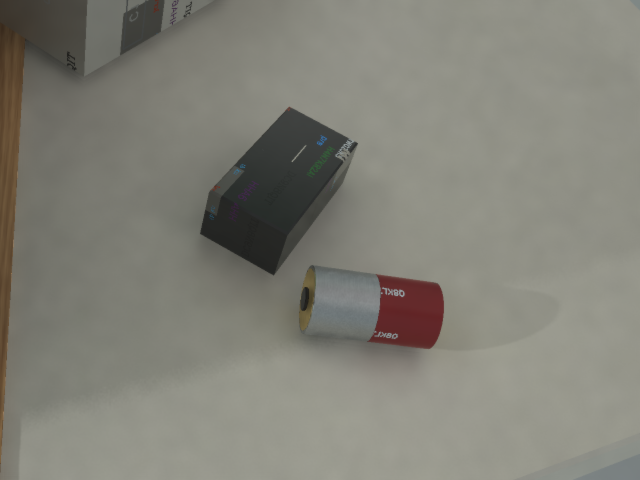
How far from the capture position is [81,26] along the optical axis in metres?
0.34

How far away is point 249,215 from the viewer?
11.87 inches

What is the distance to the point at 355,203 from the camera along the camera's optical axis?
0.36m

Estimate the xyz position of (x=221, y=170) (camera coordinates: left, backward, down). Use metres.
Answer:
(0.043, -0.349, -0.031)

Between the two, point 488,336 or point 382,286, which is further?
point 488,336

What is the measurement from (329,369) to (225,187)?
0.08 meters

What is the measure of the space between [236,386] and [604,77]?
1.064 ft

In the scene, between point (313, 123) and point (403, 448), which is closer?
point (403, 448)

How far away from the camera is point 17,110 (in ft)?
1.11

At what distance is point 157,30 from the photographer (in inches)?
15.49

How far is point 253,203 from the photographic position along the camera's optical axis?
304mm

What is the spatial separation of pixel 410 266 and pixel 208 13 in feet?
0.60

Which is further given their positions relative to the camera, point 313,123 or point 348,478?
point 313,123

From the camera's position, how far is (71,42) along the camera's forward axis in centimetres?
35.2

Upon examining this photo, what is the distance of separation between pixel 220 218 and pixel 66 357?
78 millimetres

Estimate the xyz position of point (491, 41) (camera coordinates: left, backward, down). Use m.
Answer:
(-0.103, -0.478, -0.119)

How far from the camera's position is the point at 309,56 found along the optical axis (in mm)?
421
